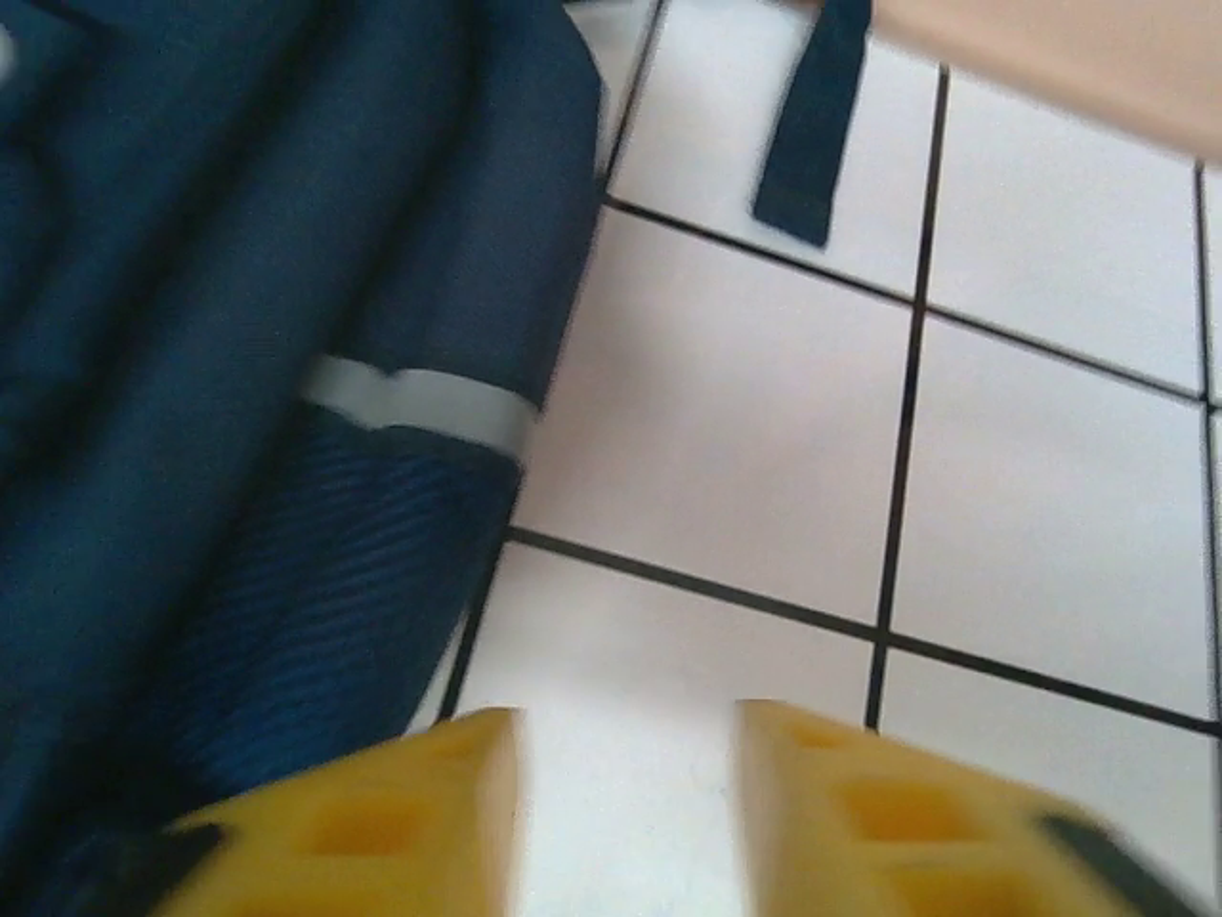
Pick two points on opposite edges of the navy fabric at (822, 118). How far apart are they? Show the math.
True size ≈ 2.3 cm
Edge pixels: (782, 111), (849, 124)
Size in pixels = √((849 - 782)² + (124 - 111)²) = 68 px
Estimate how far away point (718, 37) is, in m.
0.242
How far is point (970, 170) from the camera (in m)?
0.246
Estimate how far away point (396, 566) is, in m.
0.131
